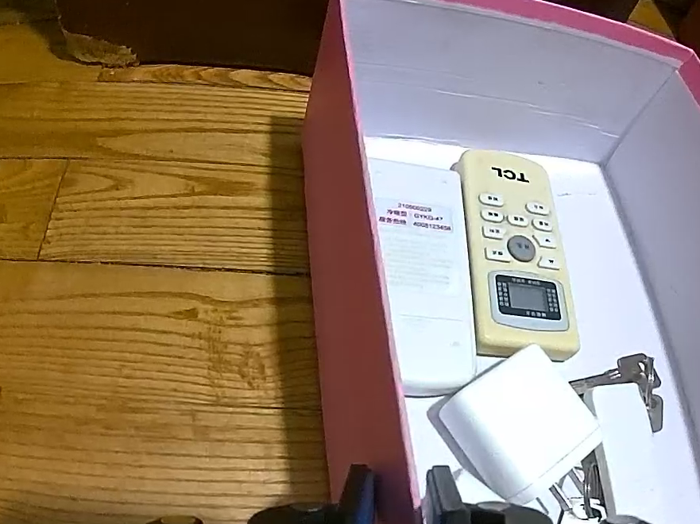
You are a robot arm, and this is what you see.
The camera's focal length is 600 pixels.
How wide is the white plug adapter at (519, 431), so I know how far to open the claw?
=> About 5.8 cm, judging by the image.
Which is farther out, the white plug adapter at (519, 431) or the white remote at (423, 272)?
=> The more distant is the white remote.
Range to the cream remote at (519, 252)?
=> It's 29.1 cm away.
